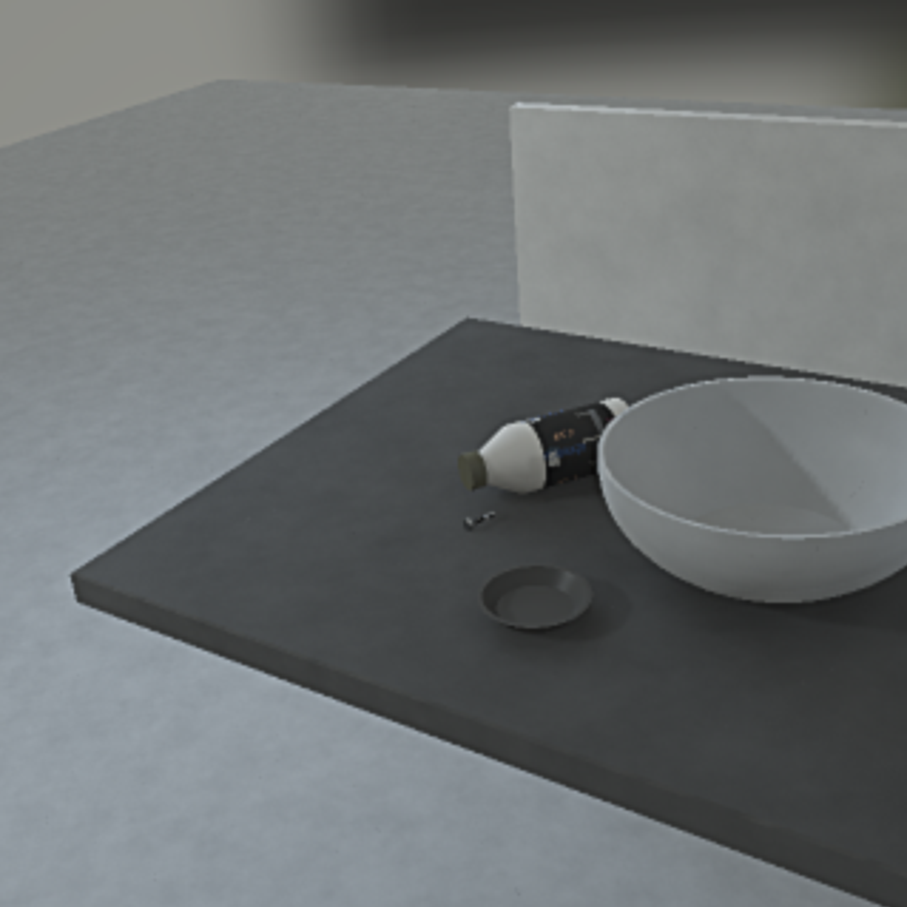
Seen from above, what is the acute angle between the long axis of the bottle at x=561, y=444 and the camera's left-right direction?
23 deg
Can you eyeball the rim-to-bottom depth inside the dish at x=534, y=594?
0.4 inches
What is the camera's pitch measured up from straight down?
63 deg
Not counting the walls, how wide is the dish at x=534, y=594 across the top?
2.9 inches
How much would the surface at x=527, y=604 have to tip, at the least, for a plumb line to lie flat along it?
90 deg
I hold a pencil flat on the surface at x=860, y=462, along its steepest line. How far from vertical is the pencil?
36 deg
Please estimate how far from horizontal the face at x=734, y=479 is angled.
38 deg
